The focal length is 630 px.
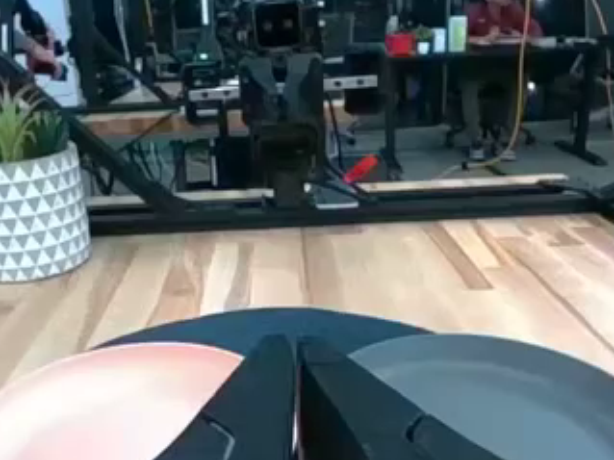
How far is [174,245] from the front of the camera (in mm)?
696

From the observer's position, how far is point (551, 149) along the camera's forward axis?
4.38 meters

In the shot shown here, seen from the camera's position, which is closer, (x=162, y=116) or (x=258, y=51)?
(x=258, y=51)

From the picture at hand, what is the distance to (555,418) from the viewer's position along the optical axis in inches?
15.22

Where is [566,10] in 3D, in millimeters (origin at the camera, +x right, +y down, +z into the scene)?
(1504, -1277, 3893)

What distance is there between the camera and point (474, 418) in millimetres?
387

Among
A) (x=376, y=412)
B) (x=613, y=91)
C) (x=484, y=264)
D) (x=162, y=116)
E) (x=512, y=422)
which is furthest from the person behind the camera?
(x=613, y=91)

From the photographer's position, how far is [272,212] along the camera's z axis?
74.6 cm

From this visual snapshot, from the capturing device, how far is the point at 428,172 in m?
3.93

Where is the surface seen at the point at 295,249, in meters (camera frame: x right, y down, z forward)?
(-0.014, 0.021, 0.673)

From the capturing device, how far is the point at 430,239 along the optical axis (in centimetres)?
69.0

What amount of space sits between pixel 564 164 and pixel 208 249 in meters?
3.73

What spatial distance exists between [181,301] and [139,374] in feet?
0.47

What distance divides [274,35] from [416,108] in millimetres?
3785

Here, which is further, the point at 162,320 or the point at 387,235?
the point at 387,235

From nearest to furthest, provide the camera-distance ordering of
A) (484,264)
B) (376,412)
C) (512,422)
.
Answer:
(376,412) → (512,422) → (484,264)

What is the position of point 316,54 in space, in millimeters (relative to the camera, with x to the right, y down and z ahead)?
(7, -151, 555)

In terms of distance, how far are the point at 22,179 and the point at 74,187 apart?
58mm

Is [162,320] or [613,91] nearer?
[162,320]

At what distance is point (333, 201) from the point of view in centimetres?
77.1

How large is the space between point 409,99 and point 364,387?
13.937ft

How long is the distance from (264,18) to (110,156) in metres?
0.27

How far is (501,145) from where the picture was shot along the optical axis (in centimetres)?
421.0
